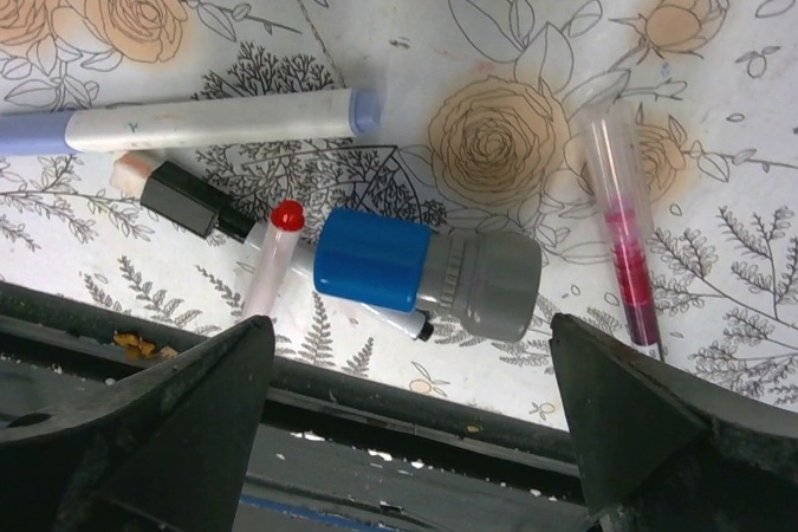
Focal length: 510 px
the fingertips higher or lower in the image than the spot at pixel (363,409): higher
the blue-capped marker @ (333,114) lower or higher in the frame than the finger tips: higher
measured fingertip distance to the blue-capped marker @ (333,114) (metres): 0.063
